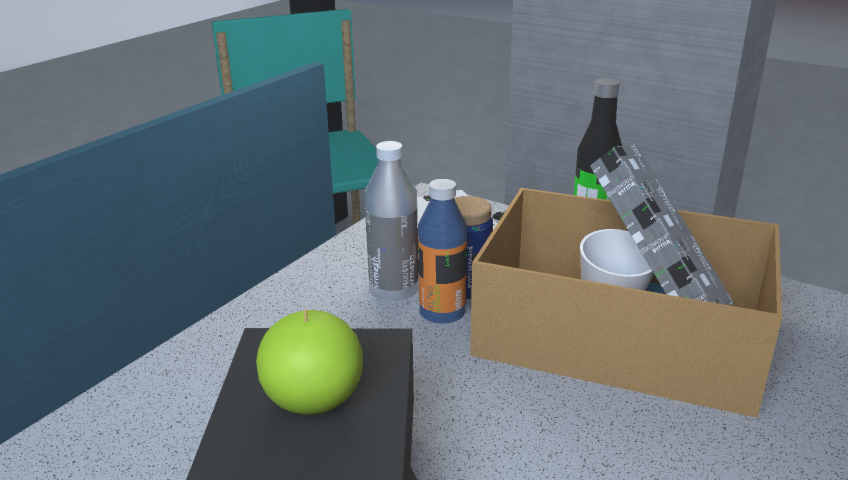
Question: Is the spot at (16, 425) nearer to the camera than the spot at (166, 471), or the other way round?
Answer: The spot at (166, 471).

Question: Is the spot at (443, 272) nearer to the camera than the spot at (678, 298), or the other way round?
Answer: The spot at (678, 298).

Question: Is the bottle at (391, 227) nearer to the camera than the spot at (304, 215), or the other way round?
Answer: The bottle at (391, 227).

Question: Is the box at (657, 226) nearer to the camera than the spot at (797, 262), or the other way round?
Answer: The box at (657, 226).

